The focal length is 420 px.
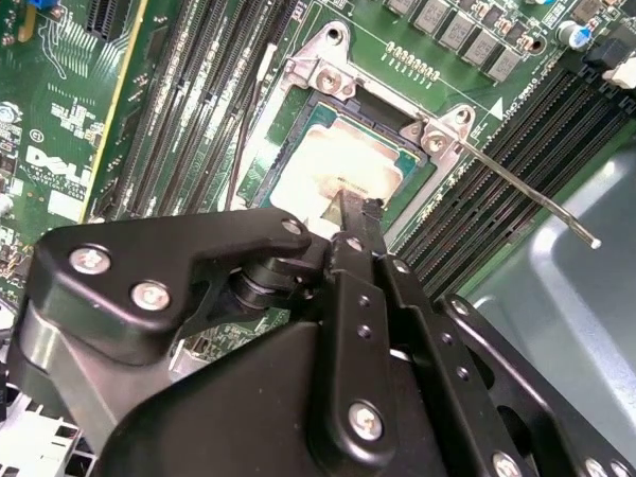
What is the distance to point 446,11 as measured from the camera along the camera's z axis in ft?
0.428

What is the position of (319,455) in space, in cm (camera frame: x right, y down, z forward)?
(0.0, 3.1, 6.0)

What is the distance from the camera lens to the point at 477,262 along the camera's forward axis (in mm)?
194

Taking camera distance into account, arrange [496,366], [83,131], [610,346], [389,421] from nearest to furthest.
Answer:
[389,421] < [496,366] < [610,346] < [83,131]

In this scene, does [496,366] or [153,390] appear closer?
[153,390]

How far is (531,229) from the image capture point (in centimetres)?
18.5

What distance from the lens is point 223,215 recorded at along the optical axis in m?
0.102

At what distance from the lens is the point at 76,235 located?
2.84 inches

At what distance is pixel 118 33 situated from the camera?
13.7 cm

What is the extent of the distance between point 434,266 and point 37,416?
0.237m

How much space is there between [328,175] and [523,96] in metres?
0.077

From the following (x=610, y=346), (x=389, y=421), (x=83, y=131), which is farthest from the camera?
(x=83, y=131)

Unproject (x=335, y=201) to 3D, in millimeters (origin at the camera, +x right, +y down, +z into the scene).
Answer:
(7, -14, 164)

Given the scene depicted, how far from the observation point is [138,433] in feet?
0.173

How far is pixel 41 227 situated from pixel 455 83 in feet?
0.603

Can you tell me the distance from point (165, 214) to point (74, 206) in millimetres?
40

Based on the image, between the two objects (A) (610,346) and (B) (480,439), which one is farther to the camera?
(A) (610,346)

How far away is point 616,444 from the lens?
0.406 feet

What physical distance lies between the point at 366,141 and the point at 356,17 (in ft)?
0.134

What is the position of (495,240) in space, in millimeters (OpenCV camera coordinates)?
(80, 1, 187)

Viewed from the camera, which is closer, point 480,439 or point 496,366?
point 480,439

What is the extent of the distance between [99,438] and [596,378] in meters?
0.148

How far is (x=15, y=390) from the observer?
0.243 metres
